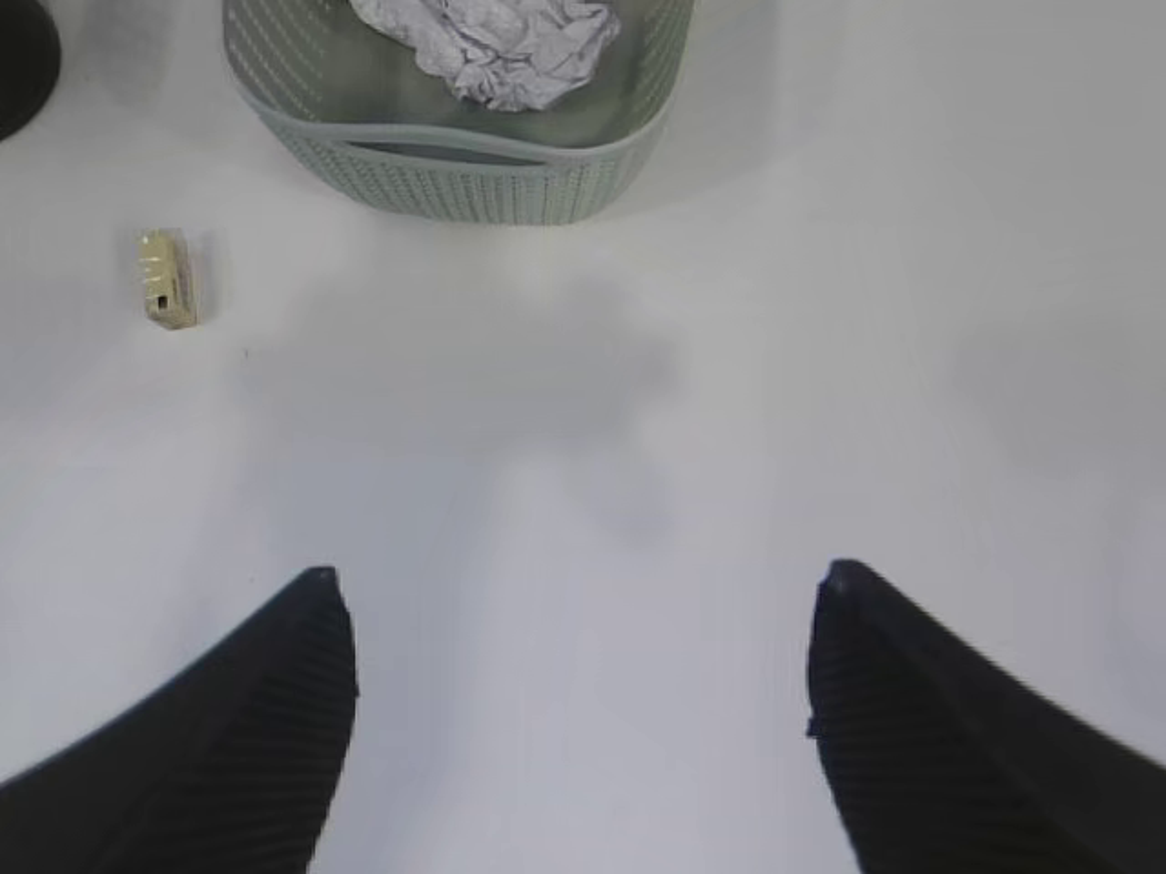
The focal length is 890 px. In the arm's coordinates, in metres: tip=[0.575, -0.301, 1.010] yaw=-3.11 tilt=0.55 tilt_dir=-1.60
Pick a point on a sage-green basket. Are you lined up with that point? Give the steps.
Sage-green basket: at (367, 155)
Where the gripper would land: (546, 538)
Error right in the picture ~ -0.058 m
Error up in the picture ~ 0.124 m
Picture right, in the arm's axes = (cos(yaw), sin(yaw)) = (cos(-3.11), sin(-3.11)) = (-1.000, -0.032)
Picture up, in the arm's axes = (-sin(yaw), cos(yaw)) = (0.032, -1.000)
Move = error right * picture right + error up * picture up = -0.058 * (-1.000, -0.032) + 0.124 * (0.032, -1.000) = (0.062, -0.122) m
New position = tip + move = (0.575, -0.301) + (0.062, -0.122) = (0.637, -0.423) m
Distance to move = sqrt(0.062**2 + (-0.122)**2) = 0.137 m
Lined up (within 0.02 m)? 0.137 >= 0.02, so no
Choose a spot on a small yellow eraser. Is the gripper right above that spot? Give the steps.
Small yellow eraser: at (164, 268)
Where the gripper would land: (546, 538)
Error right in the picture ~ -0.142 m
Error up in the picture ~ 0.102 m
Picture right, in the arm's axes = (cos(yaw), sin(yaw)) = (cos(-3.11), sin(-3.11)) = (-1.000, -0.032)
Picture up, in the arm's axes = (-sin(yaw), cos(yaw)) = (0.032, -1.000)
Move = error right * picture right + error up * picture up = -0.142 * (-1.000, -0.032) + 0.102 * (0.032, -1.000) = (0.145, -0.097) m
New position = tip + move = (0.575, -0.301) + (0.145, -0.097) = (0.720, -0.398) m
Distance to move = sqrt(0.145**2 + (-0.097)**2) = 0.174 m
Lined up (within 0.02 m)? 0.174 >= 0.02, so no
